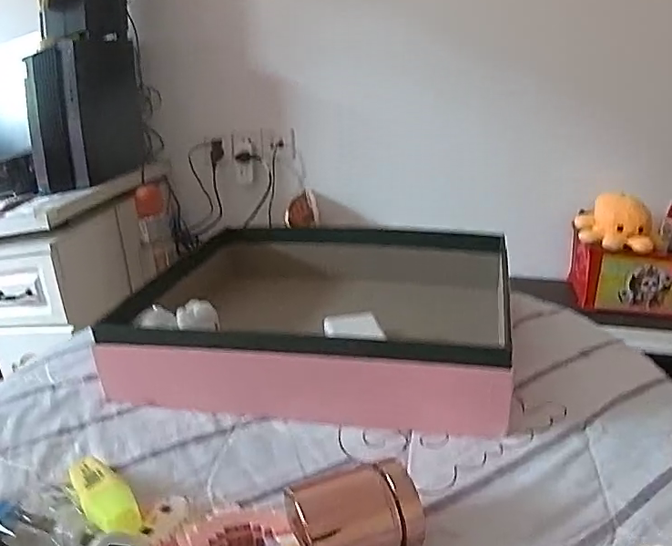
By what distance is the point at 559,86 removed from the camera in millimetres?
1267

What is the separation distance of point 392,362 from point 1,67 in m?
1.63

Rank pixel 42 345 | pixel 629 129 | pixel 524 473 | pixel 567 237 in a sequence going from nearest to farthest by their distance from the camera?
1. pixel 524 473
2. pixel 42 345
3. pixel 629 129
4. pixel 567 237

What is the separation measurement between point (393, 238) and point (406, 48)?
0.96 meters

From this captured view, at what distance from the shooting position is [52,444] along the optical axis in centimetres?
32.7

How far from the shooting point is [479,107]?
52.27 inches

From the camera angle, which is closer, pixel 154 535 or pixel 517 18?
pixel 154 535

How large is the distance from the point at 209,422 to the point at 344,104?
3.871 feet

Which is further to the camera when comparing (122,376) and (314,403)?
(122,376)

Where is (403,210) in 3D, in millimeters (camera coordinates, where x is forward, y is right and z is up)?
(1452, 173, 165)

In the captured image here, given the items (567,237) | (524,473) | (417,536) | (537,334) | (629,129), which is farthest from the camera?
(567,237)

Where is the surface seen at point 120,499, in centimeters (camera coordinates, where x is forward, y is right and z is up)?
(22.7, -10.0, -9.8)

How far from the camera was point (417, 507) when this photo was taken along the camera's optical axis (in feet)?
0.73

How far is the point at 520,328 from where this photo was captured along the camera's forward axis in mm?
438

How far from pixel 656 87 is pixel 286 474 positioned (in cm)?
136.8

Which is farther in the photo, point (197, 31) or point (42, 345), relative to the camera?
point (197, 31)

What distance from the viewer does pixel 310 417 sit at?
33.7 centimetres

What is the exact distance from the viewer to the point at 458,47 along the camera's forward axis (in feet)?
4.24

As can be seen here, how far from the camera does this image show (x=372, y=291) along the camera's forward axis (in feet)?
1.73

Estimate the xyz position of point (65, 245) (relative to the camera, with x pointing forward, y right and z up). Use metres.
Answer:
(1.108, -0.576, 0.082)

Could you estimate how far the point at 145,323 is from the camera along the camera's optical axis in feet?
1.28

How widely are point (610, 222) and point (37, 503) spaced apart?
121.9 cm

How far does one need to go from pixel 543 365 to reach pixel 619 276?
0.93 meters
